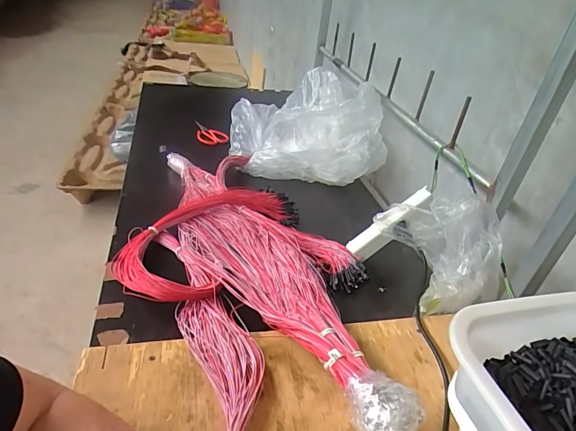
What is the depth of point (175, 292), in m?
0.723
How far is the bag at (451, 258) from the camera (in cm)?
63.8
